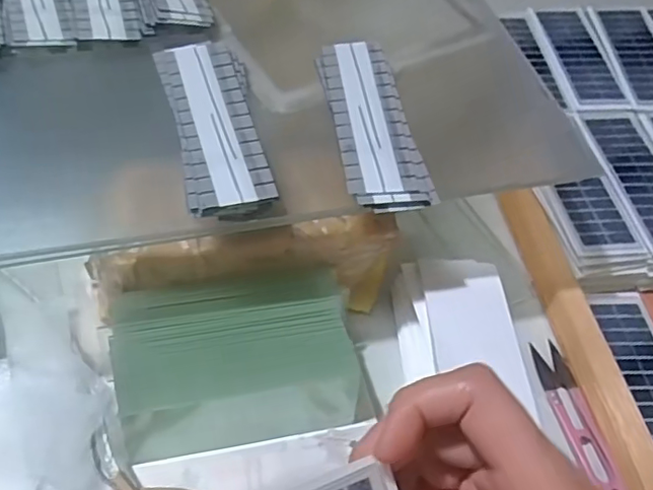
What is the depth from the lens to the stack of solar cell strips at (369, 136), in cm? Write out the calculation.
Opposite edges: (337, 43), (399, 210)
Physical span parallel to the image plane ≈ 10.6 cm
Span in the image = sqrt((399 - 337)^2 + (210 - 43)^2) = 178 px
Focal length ≈ 580 px
Distance from the camera = focal length * physical span / span in the image = 580 * 10.6 / 178 = 34.5 cm
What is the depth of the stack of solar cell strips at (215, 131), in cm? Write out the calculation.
Opposite edges: (197, 43), (236, 217)
Physical span parallel to the image plane ≈ 10.1 cm
Span in the image = sqrt((236 - 197)^2 + (217 - 43)^2) = 178 px
Distance from the camera = focal length * physical span / span in the image = 580 * 10.1 / 178 = 32.9 cm
